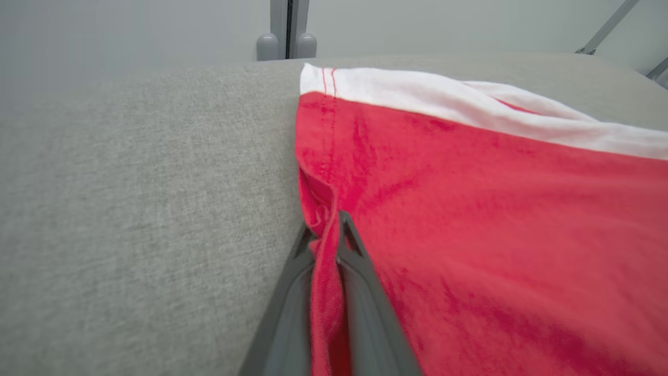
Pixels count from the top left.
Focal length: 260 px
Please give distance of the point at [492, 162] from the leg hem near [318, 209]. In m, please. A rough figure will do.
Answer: Just about 0.10 meters.
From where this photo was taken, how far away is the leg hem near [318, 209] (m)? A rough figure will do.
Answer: It's 0.10 meters away.
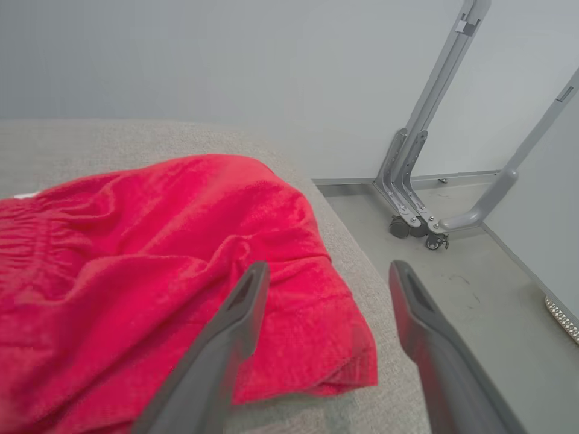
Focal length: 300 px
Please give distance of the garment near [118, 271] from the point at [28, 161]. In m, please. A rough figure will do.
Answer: Just about 0.14 meters.
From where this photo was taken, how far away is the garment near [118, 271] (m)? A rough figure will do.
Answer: It's 0.12 meters away.
